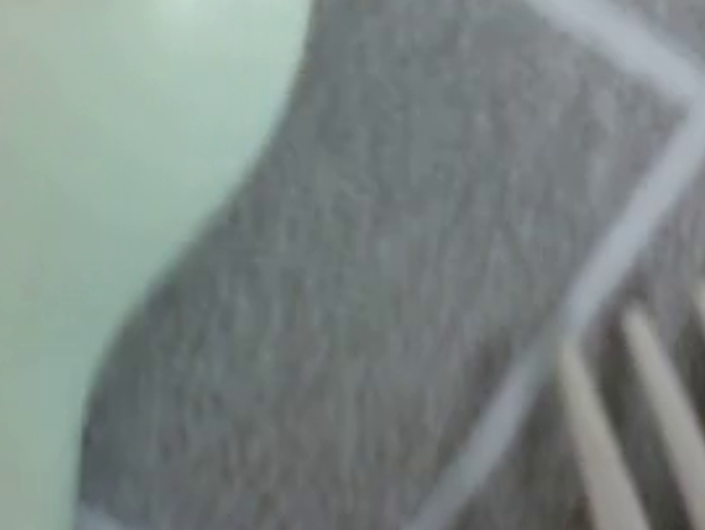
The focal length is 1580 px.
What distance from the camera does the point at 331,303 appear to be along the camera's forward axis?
0.360ft

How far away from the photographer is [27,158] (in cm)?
9.3

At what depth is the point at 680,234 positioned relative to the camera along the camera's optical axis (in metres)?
0.112

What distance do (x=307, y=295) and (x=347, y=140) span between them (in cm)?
1.1

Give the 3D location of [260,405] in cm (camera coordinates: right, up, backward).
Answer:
(-0.6, -1.0, -11.1)

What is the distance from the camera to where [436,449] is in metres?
0.114

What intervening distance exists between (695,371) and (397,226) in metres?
0.025

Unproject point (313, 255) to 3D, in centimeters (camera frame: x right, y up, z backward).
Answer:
(-0.3, 0.1, -10.9)

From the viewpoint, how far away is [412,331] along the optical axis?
0.111 m

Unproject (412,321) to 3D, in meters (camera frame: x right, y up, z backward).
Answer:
(0.004, -0.004, -0.111)

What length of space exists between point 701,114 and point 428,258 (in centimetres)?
2.1

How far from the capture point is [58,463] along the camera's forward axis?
0.105m

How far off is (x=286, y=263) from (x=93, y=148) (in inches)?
0.78

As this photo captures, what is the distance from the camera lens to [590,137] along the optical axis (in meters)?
0.110

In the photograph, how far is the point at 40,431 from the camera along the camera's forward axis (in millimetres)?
103

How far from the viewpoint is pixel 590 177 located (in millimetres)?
110

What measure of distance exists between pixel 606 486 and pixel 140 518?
0.034m
